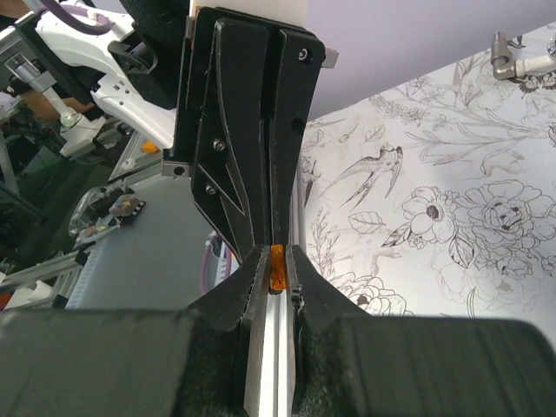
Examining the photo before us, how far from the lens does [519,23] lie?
0.60 meters

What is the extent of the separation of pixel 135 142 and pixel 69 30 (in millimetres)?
804

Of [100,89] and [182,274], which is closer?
[100,89]

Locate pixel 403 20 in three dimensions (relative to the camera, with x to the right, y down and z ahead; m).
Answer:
(0.225, -0.348, 0.619)

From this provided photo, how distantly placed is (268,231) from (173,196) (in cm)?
68.4

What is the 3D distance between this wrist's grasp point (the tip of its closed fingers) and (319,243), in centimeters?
37.1

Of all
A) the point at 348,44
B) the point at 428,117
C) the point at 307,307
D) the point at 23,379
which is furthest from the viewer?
the point at 348,44

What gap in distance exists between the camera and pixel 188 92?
0.17m

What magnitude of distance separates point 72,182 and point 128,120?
3.40 metres

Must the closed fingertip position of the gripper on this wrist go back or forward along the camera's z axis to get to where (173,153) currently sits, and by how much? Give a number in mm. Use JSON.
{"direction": "forward", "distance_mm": 50}

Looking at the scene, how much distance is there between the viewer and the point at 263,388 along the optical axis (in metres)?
0.41

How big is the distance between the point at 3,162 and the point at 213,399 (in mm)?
3754

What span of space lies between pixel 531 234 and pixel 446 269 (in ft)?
0.33

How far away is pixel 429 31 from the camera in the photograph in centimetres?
62.8

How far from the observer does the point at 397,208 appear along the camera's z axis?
48.7cm

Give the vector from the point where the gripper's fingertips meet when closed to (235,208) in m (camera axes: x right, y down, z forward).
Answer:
(-0.018, -0.019, 0.031)

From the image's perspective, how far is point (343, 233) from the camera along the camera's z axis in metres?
0.51

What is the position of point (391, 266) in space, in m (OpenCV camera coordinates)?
(0.141, 0.071, 0.435)

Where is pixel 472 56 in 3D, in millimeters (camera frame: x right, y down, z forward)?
(355, -287, 627)

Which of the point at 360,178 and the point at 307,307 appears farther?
the point at 360,178

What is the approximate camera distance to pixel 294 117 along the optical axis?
17.0cm

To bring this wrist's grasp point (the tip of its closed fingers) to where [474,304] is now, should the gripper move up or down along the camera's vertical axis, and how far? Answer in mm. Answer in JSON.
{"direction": "down", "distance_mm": 83}

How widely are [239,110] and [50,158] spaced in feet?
13.66

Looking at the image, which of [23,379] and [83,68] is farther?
[83,68]

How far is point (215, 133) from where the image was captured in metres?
0.18

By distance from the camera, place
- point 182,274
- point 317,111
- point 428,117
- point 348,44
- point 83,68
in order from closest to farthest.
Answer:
1. point 83,68
2. point 428,117
3. point 182,274
4. point 348,44
5. point 317,111

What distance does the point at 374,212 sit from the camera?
50.3cm
